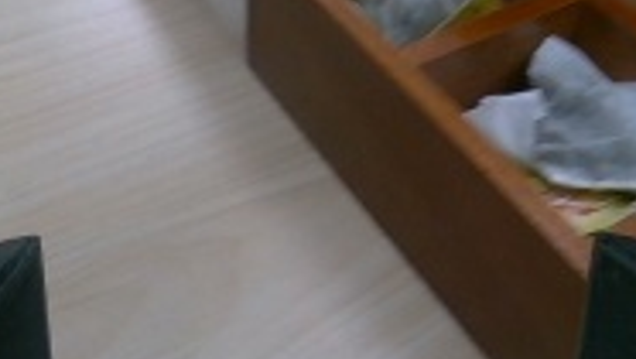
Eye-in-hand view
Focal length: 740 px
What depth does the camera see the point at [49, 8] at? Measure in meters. Roughly 0.262 meters.
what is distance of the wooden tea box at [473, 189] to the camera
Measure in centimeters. Roughly 16.7 centimeters.
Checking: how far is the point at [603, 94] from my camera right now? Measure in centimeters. Roughly 18.0 centimeters.
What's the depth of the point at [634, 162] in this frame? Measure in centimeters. Roughly 16.8 centimeters.
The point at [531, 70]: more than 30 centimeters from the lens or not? Nope.
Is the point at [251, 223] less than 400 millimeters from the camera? Yep.
